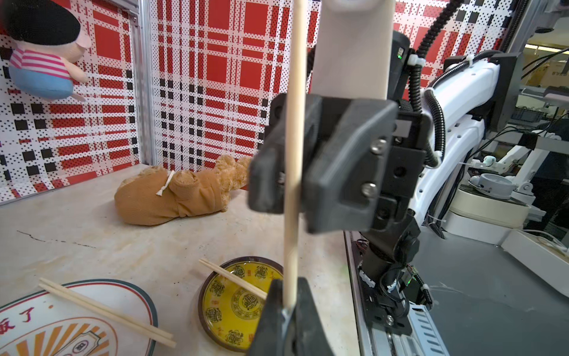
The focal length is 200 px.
Give me the side offset to the yellow dish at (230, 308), measured from the fingertips. Measure in metres. Round it. Count left as positive. Answer: +0.08
Looking at the wrist camera feed, what's the up/down separation between the yellow dish and the gripper's pointing line, in metres? Round it. Count up as positive. Answer: -0.21
Report the distance the yellow dish lies ahead of the fingertips along the gripper's heading. Measure in metres. Round it. Answer: 0.12
